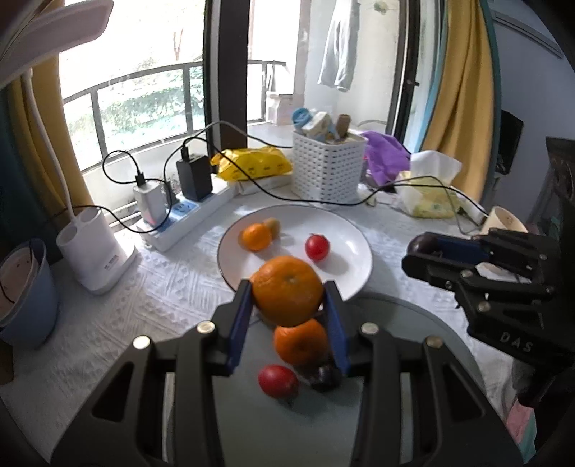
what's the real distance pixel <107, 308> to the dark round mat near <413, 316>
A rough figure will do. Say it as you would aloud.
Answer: Thirty-six centimetres
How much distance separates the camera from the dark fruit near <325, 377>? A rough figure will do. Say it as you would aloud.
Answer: Fourteen centimetres
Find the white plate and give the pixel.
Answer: <345, 229>
